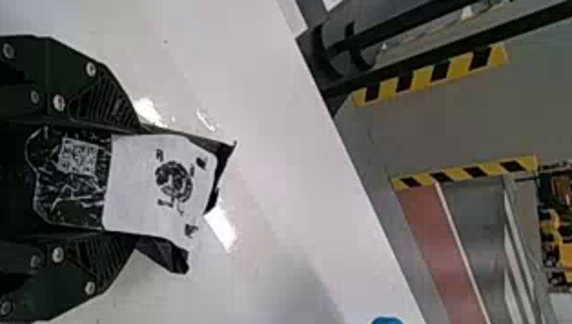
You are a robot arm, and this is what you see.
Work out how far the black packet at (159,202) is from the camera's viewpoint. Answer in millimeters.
181 millimeters
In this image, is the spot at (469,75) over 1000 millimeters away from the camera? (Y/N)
Y
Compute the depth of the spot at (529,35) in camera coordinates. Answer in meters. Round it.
1.88 meters
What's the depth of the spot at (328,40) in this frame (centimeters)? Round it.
224 centimeters
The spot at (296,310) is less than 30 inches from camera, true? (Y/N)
Y
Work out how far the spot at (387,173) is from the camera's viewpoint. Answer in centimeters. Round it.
257 centimeters
